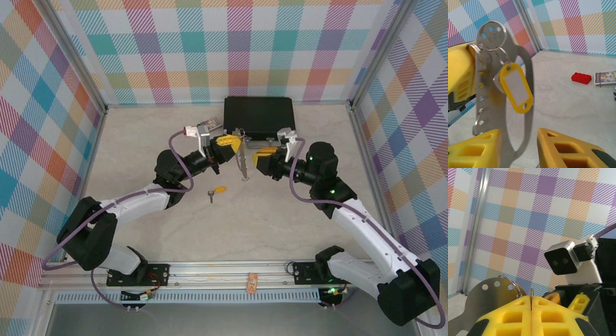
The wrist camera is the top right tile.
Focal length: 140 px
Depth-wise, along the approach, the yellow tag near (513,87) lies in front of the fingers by 4.0 centimeters.
